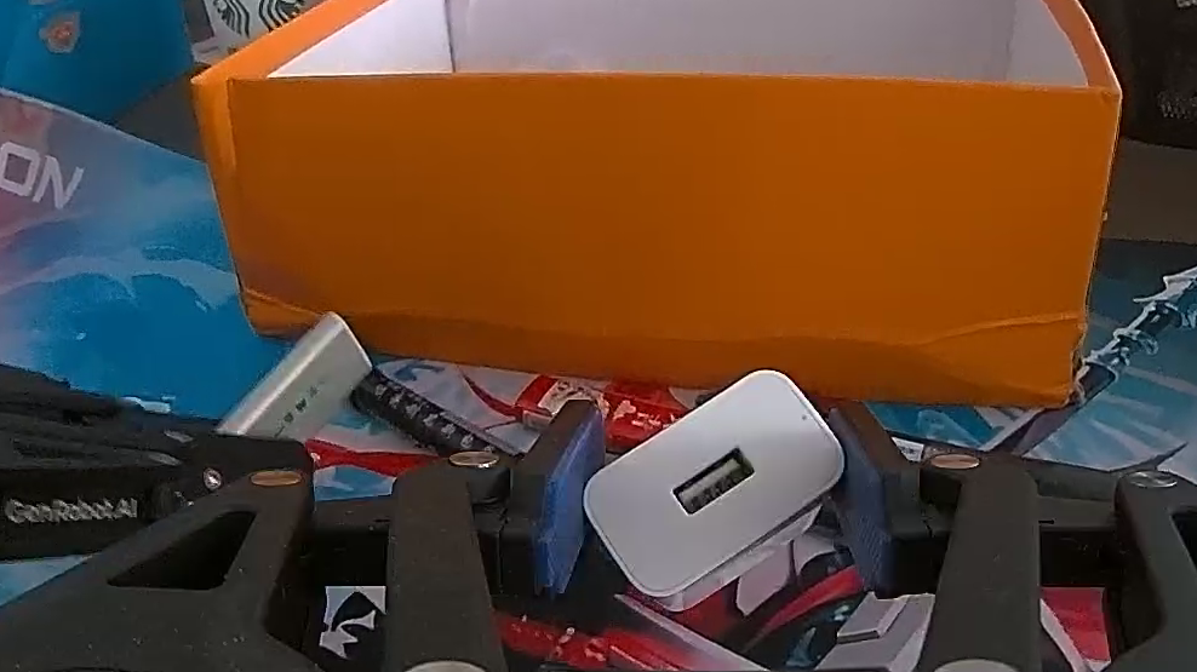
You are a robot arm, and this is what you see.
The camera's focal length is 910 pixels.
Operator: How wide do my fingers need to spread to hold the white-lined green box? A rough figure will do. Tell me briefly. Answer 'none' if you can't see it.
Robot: none
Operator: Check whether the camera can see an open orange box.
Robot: yes
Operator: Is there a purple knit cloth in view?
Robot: no
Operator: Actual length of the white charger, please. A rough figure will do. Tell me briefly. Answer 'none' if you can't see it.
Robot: around 37mm
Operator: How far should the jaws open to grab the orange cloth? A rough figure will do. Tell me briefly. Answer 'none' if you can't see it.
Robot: none
